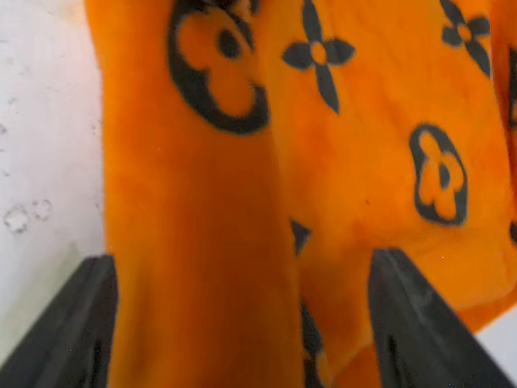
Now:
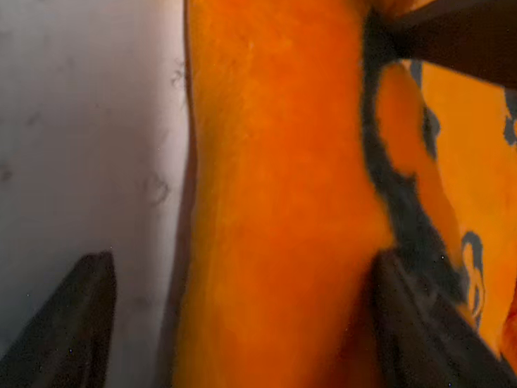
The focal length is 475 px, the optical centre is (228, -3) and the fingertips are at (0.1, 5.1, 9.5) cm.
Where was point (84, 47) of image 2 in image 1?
[33, 59]
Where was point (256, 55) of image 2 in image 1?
[116, 28]
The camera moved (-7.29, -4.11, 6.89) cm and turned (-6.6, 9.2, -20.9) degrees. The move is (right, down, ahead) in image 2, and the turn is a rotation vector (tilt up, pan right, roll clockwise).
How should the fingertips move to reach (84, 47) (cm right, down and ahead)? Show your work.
In image 1: (33, 59)
Lens distortion: small
Corrected for the turn = (33, 59) rotated by (6.6, -9.2, 20.9) degrees = (-62, -86)
Disparity in x = -62 − 84 = -146 px
Pixels from centre = -62 − 228 = -290 px
Depth = (focal length × move right − pixels from centre × move ahead) / disparity = (475 × (-7.29) − (-290) × 6.89) / (-146) = (-3462.75 − (-1998.1)) / (-146) = -1464.65 / (-146) = 10.0 cm
Right of the camera = (x − centre x) × depth / focal length = (84 − 228) × 10.0 / 475 = -3.0 cm
Down from the camera = (y − centre y) × depth / focal length = (47 − (-3)) × 10.0 / 475 = 1.1 cm
Offset = (right, down, depth) − fingertips = (-3.0, 1.1, 10.0) − (0.1, 5.1, 9.5) = (-3.1, -4.0, 0.5) cm
If I closed now, would that point be between the fingertips? no
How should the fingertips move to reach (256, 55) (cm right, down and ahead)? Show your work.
In image 1: (116, 28)
Lens distortion: small
Corrected for the turn = (116, 28) rotated by (6.6, -9.2, 20.9) degrees = (39, -84)
Disparity in x = 39 − 256 = -217 px
Pixels from centre = 39 − 228 = -189 px
Depth = (focal length × move right − pixels from centre × move ahead) / disparity = (475 × (-7.29) − (-189) × 6.89) / (-217) = (-3462.75 − (-1302.21)) / (-217) = -2160.54 / (-217) = 10.0 cm
Right of the camera = (x − centre x) × depth / focal length = (256 − 228) × 10.0 / 475 = 0.6 cm
Down from the camera = (y − centre y) × depth / focal length = (55 − (-3)) × 10.0 / 475 = 1.2 cm
Offset = (right, down, depth) − fingertips = (0.6, 1.2, 10.0) − (0.1, 5.1, 9.5) = (0.5, -3.9, 0.5) cm
If I closed now, would that point be between the fingertips? no
